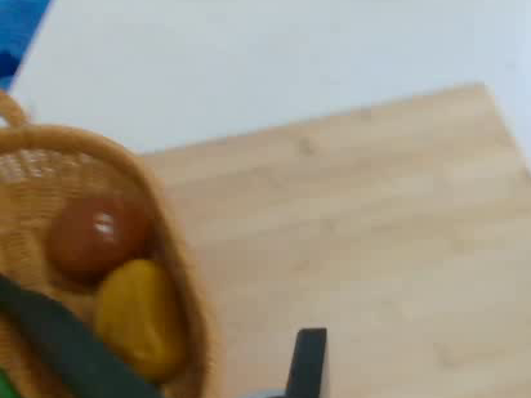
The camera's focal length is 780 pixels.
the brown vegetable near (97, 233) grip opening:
8 centimetres
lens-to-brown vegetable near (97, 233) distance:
59 centimetres
